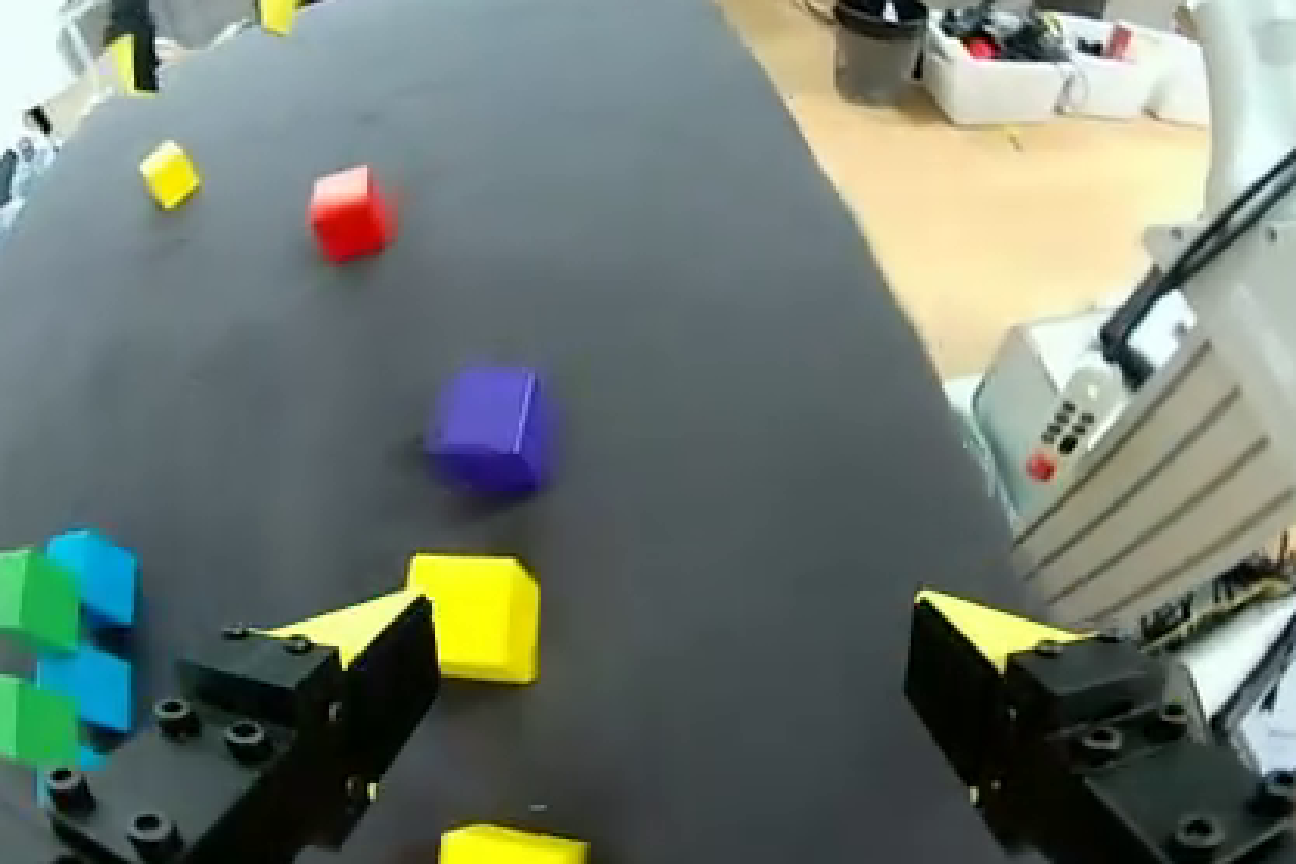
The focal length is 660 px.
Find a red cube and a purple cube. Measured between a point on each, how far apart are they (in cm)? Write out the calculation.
Red cube: at (352, 225), depth ≈ 27.2 cm
Purple cube: at (492, 424), depth ≈ 19.3 cm
Offset in the image plane ≈ 12.3 cm
Depth offset = 27.2 - 19.3 = 7.9 cm
Straight-line distance = √(offset in the image plane² + depth offset²) = √(12.3² + 7.9²) = 14.6 cm
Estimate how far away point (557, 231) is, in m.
0.287
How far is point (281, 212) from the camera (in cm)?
31.6
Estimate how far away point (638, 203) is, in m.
0.295
